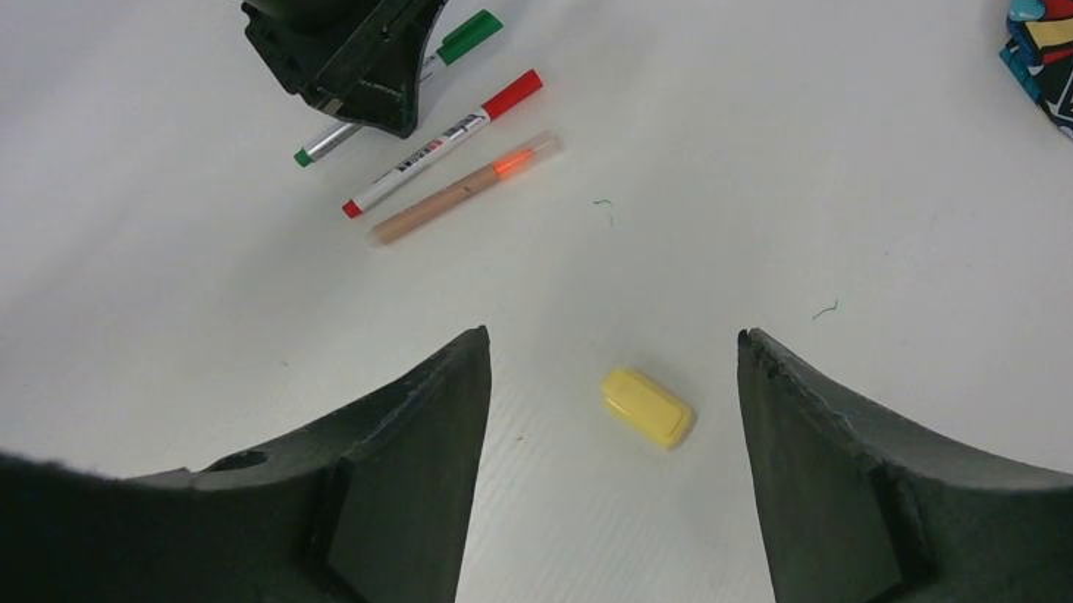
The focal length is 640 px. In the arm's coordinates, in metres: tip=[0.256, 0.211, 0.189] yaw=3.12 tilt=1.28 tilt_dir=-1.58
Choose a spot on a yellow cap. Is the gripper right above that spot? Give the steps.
Yellow cap: pixel (642, 402)
Spot straight below the gripper: (630, 441)
Offset right in the image ≈ 0.006 m
Offset up in the image ≈ 0.016 m
Image right, in the arm's axes = (cos(yaw), sin(yaw)) = (cos(3.12), sin(3.12)) = (-1.000, 0.022)
Image up, in the arm's axes = (-sin(yaw), cos(yaw)) = (-0.022, -1.000)
Move = offset right · image right + offset up · image up = 0.006 · (-1.000, 0.022) + 0.016 · (-0.022, -1.000) = (-0.006, -0.016) m
Target = tip + move = (0.256, 0.211) + (-0.006, -0.016) = (0.250, 0.195) m
Distance to move = √((-0.006)² + (-0.016)²) = 0.017 m
Lined up (within 0.02 m)? 0.017 < 0.02, so yes
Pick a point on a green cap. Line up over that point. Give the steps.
Green cap: pixel (482, 25)
Spot straight below the gripper: (630, 441)
Offset right in the image ≈ -0.091 m
Offset up in the image ≈ 0.249 m
Image right, in the arm's axes = (cos(yaw), sin(yaw)) = (cos(3.12), sin(3.12)) = (-1.000, 0.022)
Image up, in the arm's axes = (-sin(yaw), cos(yaw)) = (-0.022, -1.000)
Move = offset right · image right + offset up · image up = -0.091 · (-1.000, 0.022) + 0.249 · (-0.022, -1.000) = (0.086, -0.251) m
Target = tip + move = (0.256, 0.211) + (0.086, -0.251) = (0.342, -0.040) m
Distance to move = √(0.086² + (-0.251)²) = 0.265 m
Lined up before moving (within 0.02 m)? 0.265 ≥ 0.02, so no
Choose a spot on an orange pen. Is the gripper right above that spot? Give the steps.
Orange pen: pixel (542, 145)
Spot straight below the gripper: (630, 441)
Offset right in the image ≈ -0.051 m
Offset up in the image ≈ 0.165 m
Image right, in the arm's axes = (cos(yaw), sin(yaw)) = (cos(3.12), sin(3.12)) = (-1.000, 0.022)
Image up, in the arm's axes = (-sin(yaw), cos(yaw)) = (-0.022, -1.000)
Move = offset right · image right + offset up · image up = -0.051 · (-1.000, 0.022) + 0.165 · (-0.022, -1.000) = (0.047, -0.166) m
Target = tip + move = (0.256, 0.211) + (0.047, -0.166) = (0.303, 0.045) m
Distance to move = √(0.047² + (-0.166)²) = 0.173 m
Lined up (within 0.02 m)? 0.173 ≥ 0.02, so no
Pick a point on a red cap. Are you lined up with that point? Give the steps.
Red cap: pixel (529, 84)
Spot straight below the gripper: (630, 441)
Offset right in the image ≈ -0.061 m
Offset up in the image ≈ 0.209 m
Image right, in the arm's axes = (cos(yaw), sin(yaw)) = (cos(3.12), sin(3.12)) = (-1.000, 0.022)
Image up, in the arm's axes = (-sin(yaw), cos(yaw)) = (-0.022, -1.000)
Move = offset right · image right + offset up · image up = -0.061 · (-1.000, 0.022) + 0.209 · (-0.022, -1.000) = (0.056, -0.210) m
Target = tip + move = (0.256, 0.211) + (0.056, -0.210) = (0.312, 0.001) m
Distance to move = √(0.056² + (-0.210)²) = 0.217 m
Lined up (within 0.02 m)? 0.217 ≥ 0.02, so no
